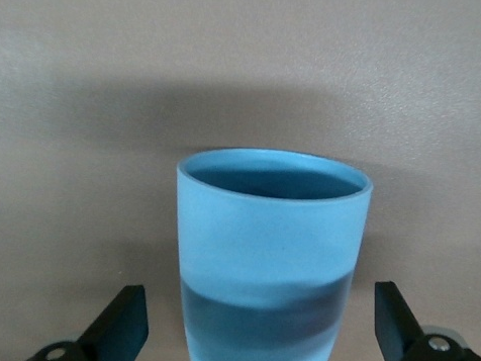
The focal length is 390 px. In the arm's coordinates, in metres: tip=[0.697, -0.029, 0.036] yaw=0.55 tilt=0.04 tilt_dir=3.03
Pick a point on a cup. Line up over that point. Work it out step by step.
Cup: at (271, 269)
Going straight down, the gripper lands at: (262, 301)
Gap right in the image ≈ 0.006 m
Gap up in the image ≈ 0.022 m
Image right, in the arm's axes = (cos(yaw), sin(yaw)) = (cos(0.55), sin(0.55)) = (0.853, 0.523)
Image up, in the arm's axes = (-sin(yaw), cos(yaw)) = (-0.523, 0.853)
Move = gap right · image right + gap up · image up = 0.006 · (0.853, 0.523) + 0.022 · (-0.523, 0.853) = (-0.006, 0.022) m
Target = tip + move = (0.697, -0.029) + (-0.006, 0.022) = (0.691, -0.007) m
Distance to move = √((-0.006)² + 0.022²) = 0.023 m
Lined up to begin with (within 0.02 m)? 0.023 ≥ 0.02, so no
